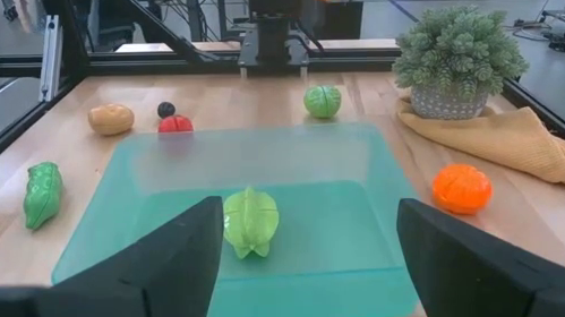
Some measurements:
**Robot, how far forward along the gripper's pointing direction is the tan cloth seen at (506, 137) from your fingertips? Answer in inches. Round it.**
12 inches forward.

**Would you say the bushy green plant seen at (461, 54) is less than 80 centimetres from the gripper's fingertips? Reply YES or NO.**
YES

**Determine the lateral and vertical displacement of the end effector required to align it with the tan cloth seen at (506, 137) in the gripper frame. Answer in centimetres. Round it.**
26 centimetres to the right; 7 centimetres down.

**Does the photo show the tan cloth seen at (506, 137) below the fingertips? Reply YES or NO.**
NO.

